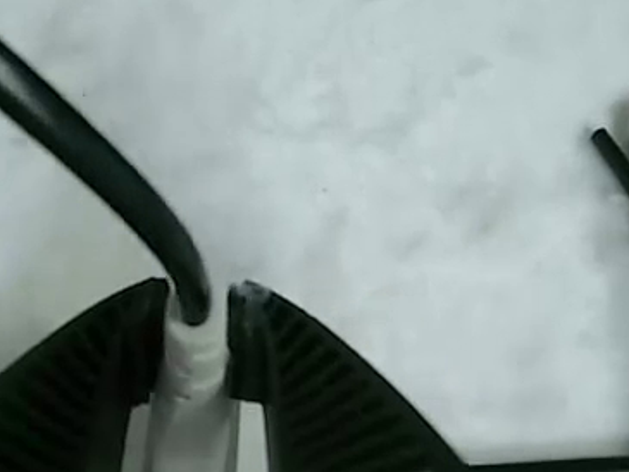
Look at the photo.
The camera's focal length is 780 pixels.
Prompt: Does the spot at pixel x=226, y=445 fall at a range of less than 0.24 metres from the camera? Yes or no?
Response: yes

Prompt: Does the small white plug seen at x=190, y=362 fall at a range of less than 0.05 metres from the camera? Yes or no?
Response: no

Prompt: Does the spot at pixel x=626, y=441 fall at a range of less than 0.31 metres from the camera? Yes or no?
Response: yes

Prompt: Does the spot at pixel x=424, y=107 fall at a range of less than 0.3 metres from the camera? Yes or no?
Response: yes

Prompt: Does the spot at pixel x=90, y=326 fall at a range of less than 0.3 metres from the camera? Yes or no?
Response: yes

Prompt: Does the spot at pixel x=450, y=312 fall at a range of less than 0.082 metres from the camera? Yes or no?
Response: no

